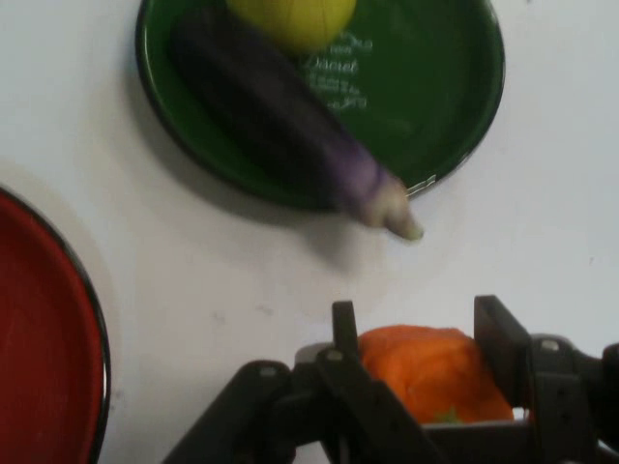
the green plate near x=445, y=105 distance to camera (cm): 38
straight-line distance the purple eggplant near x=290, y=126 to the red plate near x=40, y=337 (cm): 17
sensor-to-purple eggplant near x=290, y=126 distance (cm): 31
